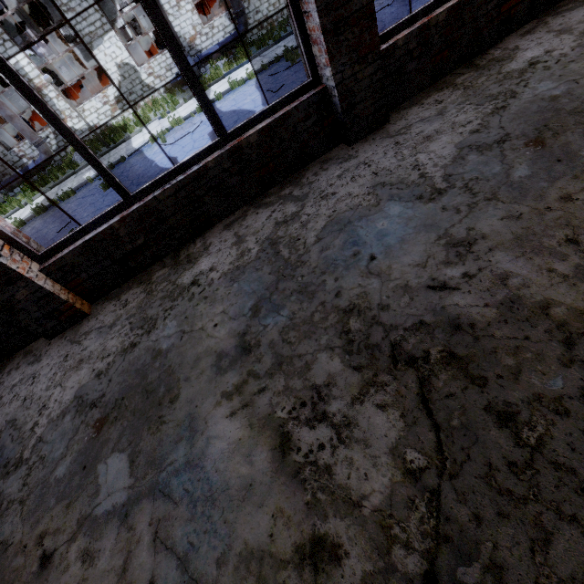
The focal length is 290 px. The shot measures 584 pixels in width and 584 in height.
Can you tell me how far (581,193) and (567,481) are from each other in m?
1.93

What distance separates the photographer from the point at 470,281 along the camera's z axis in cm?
201

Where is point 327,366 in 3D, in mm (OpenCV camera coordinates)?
(246, 520, 2041)

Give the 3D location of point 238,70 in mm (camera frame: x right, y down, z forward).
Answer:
(-2682, -11119, 14672)

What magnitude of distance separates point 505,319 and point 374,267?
95 centimetres

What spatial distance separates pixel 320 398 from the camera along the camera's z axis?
192 centimetres

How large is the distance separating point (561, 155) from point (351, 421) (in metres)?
2.67

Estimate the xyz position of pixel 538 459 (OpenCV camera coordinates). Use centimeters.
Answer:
(115, 78, 136)

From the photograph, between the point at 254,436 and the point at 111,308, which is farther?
the point at 111,308

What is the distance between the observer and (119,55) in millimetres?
16312

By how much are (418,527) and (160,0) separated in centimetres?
2331

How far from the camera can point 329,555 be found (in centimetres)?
144

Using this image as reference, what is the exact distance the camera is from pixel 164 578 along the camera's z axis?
5.42ft

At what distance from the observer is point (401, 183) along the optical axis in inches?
114

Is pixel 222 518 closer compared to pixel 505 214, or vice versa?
pixel 222 518

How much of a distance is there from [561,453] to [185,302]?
118 inches

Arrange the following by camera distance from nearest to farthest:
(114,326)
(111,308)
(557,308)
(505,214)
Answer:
1. (557,308)
2. (505,214)
3. (114,326)
4. (111,308)

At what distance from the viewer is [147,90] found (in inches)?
697

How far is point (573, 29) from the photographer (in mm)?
3350

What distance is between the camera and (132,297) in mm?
3551

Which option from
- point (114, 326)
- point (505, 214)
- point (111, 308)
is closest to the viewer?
point (505, 214)

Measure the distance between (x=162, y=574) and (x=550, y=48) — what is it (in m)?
5.92

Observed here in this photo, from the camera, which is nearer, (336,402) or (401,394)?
(401,394)
